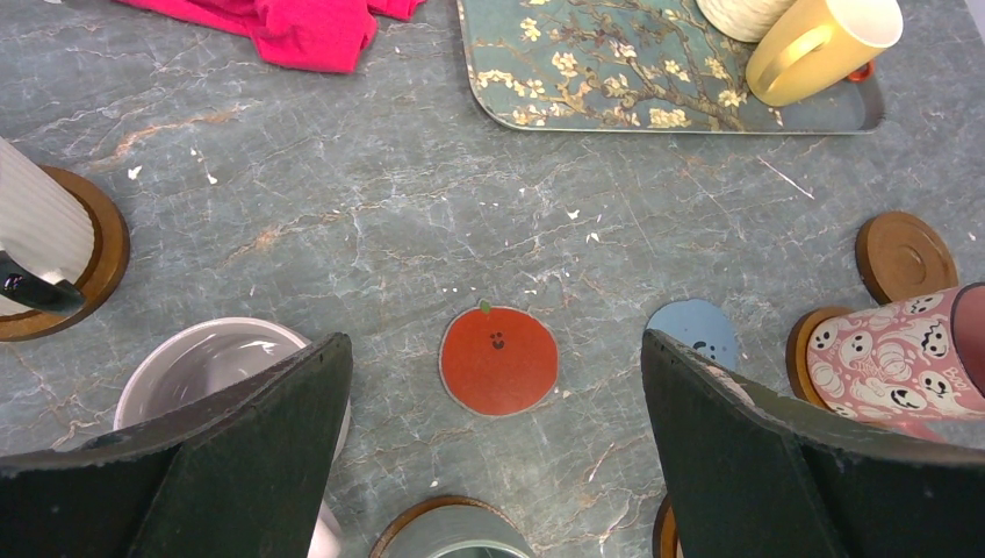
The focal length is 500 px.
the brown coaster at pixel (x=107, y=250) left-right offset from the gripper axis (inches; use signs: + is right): -9.4
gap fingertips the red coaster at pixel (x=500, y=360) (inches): 8.4
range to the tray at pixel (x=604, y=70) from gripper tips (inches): 15.0
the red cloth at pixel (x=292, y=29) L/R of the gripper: left
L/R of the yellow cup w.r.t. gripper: right
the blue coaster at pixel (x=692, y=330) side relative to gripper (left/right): right
